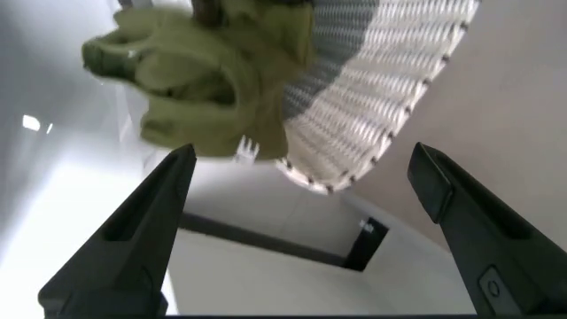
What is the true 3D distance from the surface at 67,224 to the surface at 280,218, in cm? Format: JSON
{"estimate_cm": 53}

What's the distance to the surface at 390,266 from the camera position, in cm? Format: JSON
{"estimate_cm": 96}

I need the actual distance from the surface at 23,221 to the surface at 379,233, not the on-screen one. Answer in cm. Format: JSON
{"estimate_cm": 99}

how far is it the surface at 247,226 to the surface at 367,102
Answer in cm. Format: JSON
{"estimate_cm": 59}

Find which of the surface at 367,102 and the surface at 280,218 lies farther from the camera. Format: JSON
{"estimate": "surface at 280,218"}

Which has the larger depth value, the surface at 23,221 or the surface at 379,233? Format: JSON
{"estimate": "surface at 379,233"}

